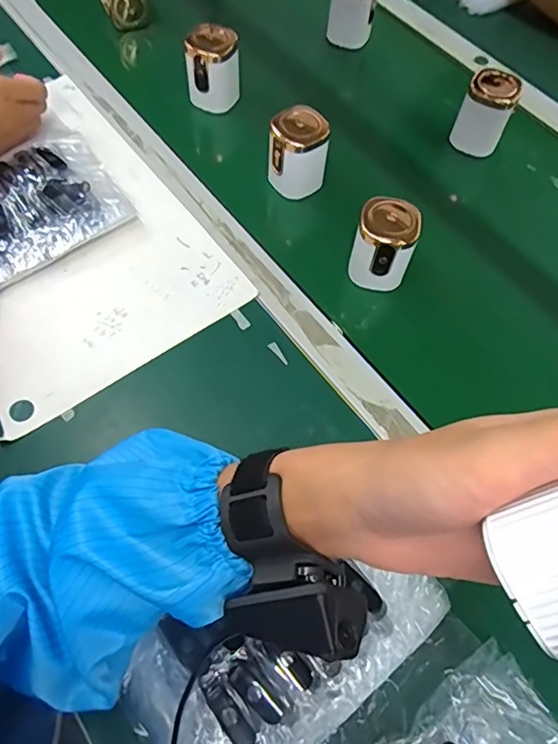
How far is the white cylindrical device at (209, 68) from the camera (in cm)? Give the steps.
Endpoints: (210, 22), (213, 114)
Physical span ≈ 10.7 cm
Apparent span = sqrt((213 - 210)^2 + (114 - 22)^2) = 92 px
Focal length ≈ 520 px
Distance = focal length * physical span / apparent span = 520 * 10.7 / 92 = 60.5 cm
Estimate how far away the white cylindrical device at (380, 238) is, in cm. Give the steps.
Endpoints: (397, 198), (374, 291)
Physical span ≈ 9.1 cm
Apparent span = sqrt((397 - 374)^2 + (291 - 198)^2) = 96 px
Distance = focal length * physical span / apparent span = 520 * 9.1 / 96 = 49.3 cm
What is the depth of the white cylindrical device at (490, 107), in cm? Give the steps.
Endpoints: (502, 71), (468, 155)
Physical span ≈ 10.5 cm
Apparent span = sqrt((502 - 468)^2 + (155 - 71)^2) = 91 px
Distance = focal length * physical span / apparent span = 520 * 10.5 / 91 = 60.0 cm
